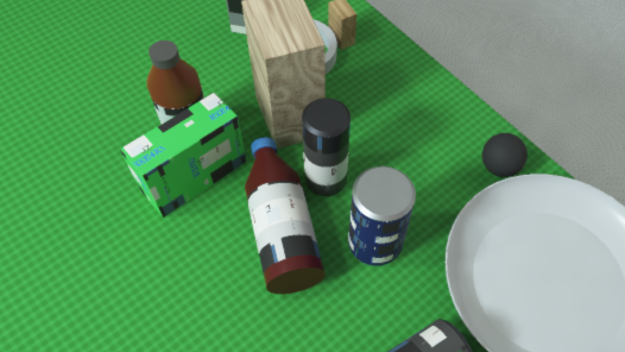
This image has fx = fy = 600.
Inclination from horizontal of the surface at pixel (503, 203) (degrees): 31
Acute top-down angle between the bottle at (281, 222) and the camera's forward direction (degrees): 12
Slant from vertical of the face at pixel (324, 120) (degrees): 90
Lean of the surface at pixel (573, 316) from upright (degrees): 90
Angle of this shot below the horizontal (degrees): 58
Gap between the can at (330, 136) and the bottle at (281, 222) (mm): 10
